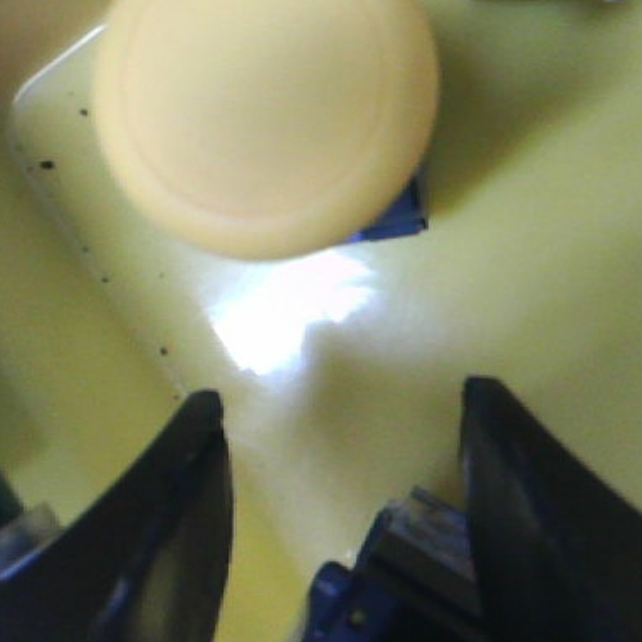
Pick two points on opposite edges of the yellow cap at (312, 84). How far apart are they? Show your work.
Physical size ≈ 3.7 cm
Edge pixels: (94, 84), (437, 84)
Size in pixels = 437 - 94 = 343 px
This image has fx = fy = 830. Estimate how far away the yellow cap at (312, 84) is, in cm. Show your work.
Depth = focal length * physical size / size in pixels = 830 * 3.7 / 343 = 9.0 cm
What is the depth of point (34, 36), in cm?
16.6
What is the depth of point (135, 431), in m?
0.15
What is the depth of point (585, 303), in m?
0.16
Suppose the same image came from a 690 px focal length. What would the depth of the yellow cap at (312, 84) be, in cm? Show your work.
Depth = focal length * physical size / size in pixels = 690 * 3.7 / 343 = 7.4 cm
